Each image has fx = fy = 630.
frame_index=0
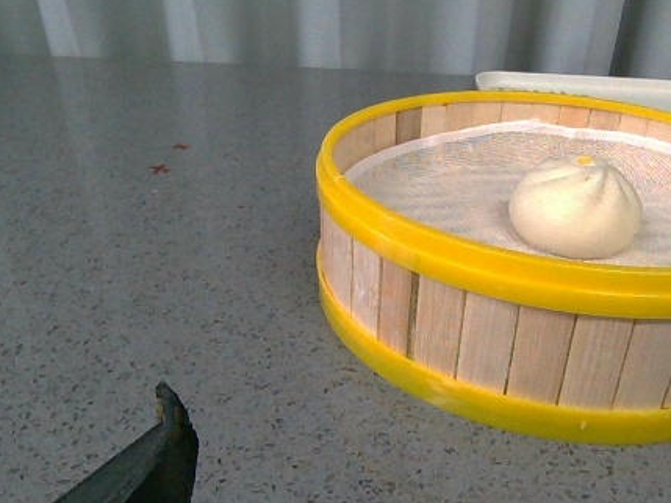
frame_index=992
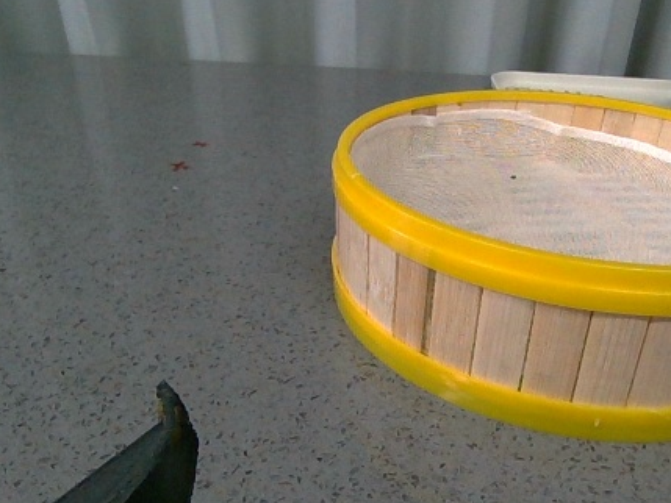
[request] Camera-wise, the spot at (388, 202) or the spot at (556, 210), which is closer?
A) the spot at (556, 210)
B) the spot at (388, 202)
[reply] B) the spot at (388, 202)
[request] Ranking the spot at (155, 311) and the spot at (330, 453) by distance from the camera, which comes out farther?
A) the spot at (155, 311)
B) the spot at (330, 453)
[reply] A) the spot at (155, 311)
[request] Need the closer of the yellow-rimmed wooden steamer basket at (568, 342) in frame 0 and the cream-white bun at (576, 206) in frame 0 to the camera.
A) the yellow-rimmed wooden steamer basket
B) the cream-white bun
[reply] A) the yellow-rimmed wooden steamer basket
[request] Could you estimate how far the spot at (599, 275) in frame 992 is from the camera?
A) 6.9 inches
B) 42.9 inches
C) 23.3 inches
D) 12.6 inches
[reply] A) 6.9 inches
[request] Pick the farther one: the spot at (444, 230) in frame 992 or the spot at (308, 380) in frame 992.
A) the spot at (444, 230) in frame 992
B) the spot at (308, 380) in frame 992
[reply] B) the spot at (308, 380) in frame 992
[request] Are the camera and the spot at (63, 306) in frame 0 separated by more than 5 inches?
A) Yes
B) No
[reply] A) Yes
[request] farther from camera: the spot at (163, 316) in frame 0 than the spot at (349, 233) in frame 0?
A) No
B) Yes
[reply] B) Yes
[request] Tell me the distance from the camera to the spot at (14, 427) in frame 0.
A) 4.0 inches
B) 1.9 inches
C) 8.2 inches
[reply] C) 8.2 inches
